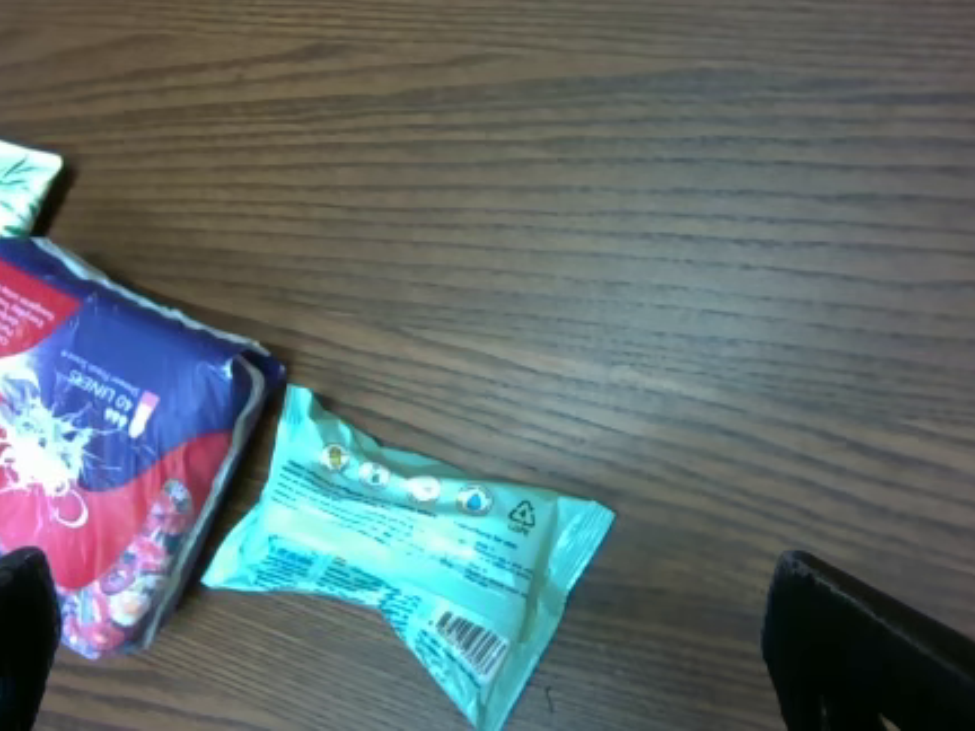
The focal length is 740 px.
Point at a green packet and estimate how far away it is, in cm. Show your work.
Position in the image: (450, 549)
Endpoints: (271, 475), (556, 626)
Apparent span = √((556 − 271)² + (626 − 475)²) = 323 px
Real span ≈ 11.4 cm
Depth = focal length × real span ÷ apparent span = 740 × 11.4 ÷ 323 = 26.1 cm
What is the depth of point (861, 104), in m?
0.26
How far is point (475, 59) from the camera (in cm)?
30.8
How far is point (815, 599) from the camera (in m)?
0.08
